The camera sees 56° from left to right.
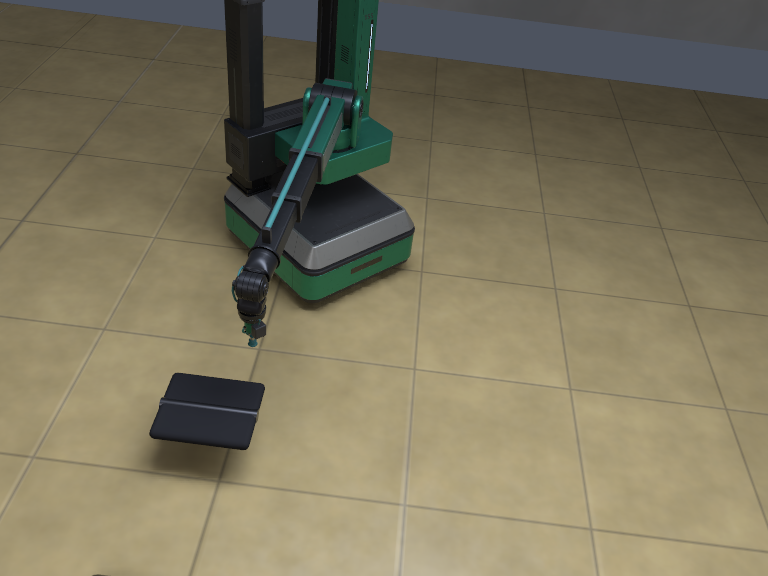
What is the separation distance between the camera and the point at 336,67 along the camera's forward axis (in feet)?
8.052

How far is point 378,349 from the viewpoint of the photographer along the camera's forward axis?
2375 millimetres

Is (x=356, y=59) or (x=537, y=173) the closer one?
(x=356, y=59)

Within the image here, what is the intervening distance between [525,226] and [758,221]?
108.1 centimetres

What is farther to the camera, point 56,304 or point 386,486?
point 56,304

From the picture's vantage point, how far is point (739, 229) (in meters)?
3.134

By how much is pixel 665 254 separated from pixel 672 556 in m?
1.387

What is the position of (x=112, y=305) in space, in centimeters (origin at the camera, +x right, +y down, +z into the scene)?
(-89.9, 5.8, 241.4)

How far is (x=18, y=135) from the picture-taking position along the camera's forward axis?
10.367 feet

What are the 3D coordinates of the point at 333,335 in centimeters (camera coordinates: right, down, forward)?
(-16.7, 15.7, 240.5)

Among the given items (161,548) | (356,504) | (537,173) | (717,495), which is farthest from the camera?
(537,173)

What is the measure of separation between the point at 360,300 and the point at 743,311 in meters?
1.427

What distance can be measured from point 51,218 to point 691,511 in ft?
7.835

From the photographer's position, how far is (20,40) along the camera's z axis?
388.1 cm

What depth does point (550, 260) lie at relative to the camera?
283.5cm

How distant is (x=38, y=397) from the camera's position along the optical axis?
2098 millimetres

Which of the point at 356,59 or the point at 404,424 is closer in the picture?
the point at 404,424

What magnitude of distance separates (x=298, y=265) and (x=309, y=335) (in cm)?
23.3

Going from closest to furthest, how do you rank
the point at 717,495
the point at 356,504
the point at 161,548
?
the point at 161,548
the point at 356,504
the point at 717,495

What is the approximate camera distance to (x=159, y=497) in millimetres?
1890

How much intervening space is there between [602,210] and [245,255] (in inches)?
60.64

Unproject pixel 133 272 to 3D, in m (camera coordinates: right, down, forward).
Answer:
(-0.876, -0.054, 2.549)

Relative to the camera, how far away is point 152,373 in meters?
2.207
